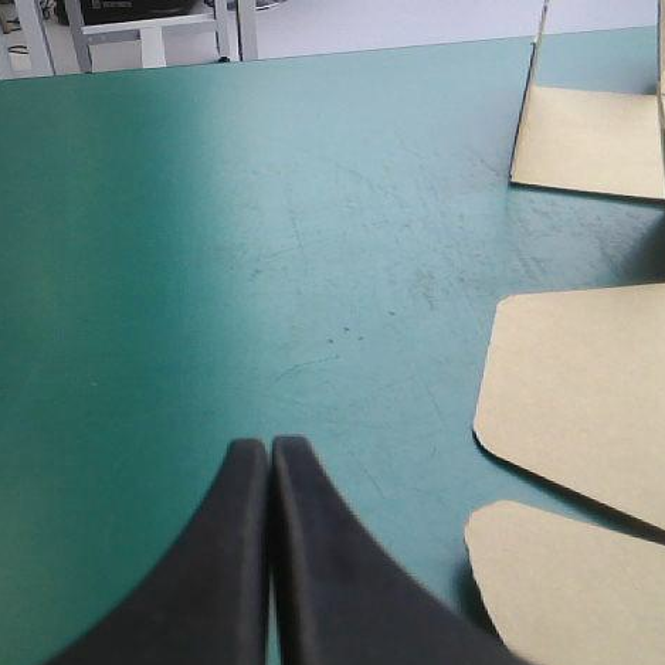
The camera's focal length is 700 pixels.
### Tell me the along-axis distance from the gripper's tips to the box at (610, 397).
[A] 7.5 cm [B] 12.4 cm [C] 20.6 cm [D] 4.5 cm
[C] 20.6 cm

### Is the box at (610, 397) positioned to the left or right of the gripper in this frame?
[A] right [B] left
[A] right

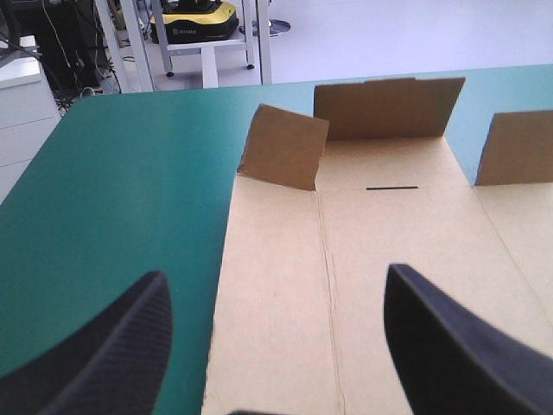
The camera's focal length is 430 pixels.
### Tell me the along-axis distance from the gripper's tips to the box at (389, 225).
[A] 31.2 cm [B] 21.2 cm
[A] 31.2 cm

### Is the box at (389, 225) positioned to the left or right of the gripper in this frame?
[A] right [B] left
[A] right

